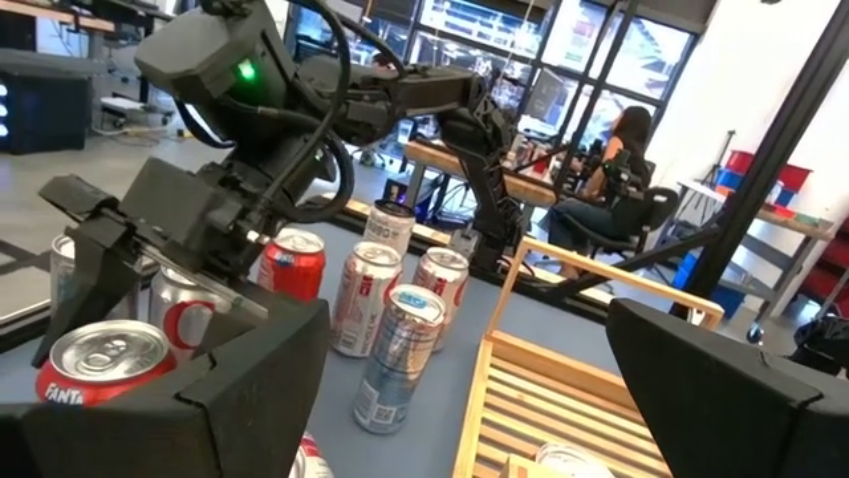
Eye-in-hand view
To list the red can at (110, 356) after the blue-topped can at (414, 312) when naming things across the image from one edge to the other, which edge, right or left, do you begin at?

right

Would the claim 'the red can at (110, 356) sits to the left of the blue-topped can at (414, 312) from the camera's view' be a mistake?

no

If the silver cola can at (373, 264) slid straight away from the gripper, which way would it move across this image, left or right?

left

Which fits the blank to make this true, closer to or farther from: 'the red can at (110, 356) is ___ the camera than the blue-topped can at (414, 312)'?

closer to

